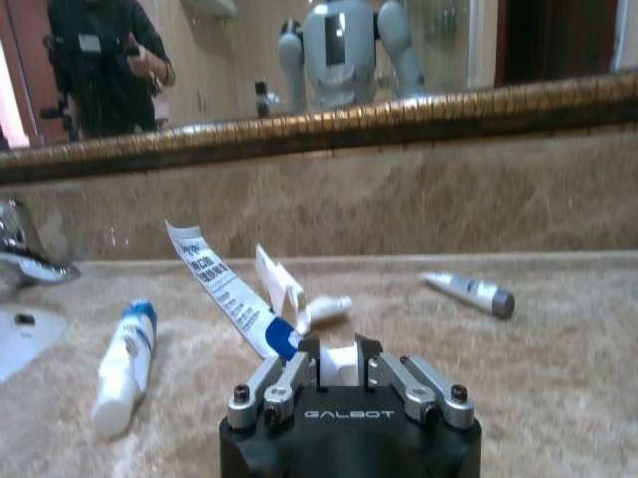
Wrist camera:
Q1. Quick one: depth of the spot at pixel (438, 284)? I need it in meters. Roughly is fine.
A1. Around 0.41 m.

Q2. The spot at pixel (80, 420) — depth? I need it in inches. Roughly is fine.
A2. Around 11 in.

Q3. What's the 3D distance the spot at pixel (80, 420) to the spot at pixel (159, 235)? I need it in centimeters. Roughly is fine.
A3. Around 35 cm.

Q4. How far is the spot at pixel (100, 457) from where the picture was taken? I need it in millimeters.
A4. Around 246 mm.

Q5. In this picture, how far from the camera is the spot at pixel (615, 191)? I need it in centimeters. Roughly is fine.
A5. Around 42 cm.

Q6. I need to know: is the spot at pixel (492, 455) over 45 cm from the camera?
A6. No.

